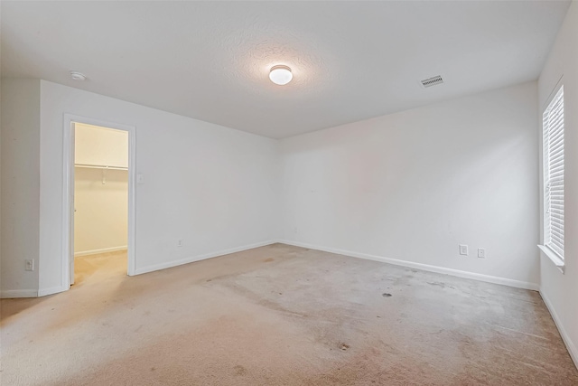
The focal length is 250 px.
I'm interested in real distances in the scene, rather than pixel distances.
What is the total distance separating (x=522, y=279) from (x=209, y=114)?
4.79m

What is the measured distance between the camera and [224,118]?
14.0 ft

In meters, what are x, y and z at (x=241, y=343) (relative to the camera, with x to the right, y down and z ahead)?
(-0.36, 1.14, 1.88)

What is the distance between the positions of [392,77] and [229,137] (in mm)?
3101

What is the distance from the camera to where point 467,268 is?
3340 millimetres

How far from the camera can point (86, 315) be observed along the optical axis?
2316mm

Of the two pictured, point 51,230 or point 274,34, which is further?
point 51,230

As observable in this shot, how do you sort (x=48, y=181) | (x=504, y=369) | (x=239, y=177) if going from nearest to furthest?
1. (x=504, y=369)
2. (x=48, y=181)
3. (x=239, y=177)

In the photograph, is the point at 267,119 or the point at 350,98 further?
the point at 267,119

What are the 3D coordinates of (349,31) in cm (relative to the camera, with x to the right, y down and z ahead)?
(49, -129, 198)

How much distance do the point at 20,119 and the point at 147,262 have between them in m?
2.24

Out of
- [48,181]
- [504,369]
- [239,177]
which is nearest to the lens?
[504,369]

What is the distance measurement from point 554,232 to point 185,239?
183 inches

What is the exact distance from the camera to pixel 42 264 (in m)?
2.84

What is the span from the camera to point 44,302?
2615mm

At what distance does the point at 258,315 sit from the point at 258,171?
11.5ft

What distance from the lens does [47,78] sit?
9.07 feet

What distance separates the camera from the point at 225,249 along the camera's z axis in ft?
15.5

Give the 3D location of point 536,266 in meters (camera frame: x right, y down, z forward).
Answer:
(2.88, 0.85, 2.88)

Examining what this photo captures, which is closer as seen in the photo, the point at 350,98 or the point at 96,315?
the point at 96,315

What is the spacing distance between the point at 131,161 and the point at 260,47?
2555 millimetres

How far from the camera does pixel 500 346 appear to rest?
1.84 m

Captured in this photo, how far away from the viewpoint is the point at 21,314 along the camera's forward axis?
2.34 m
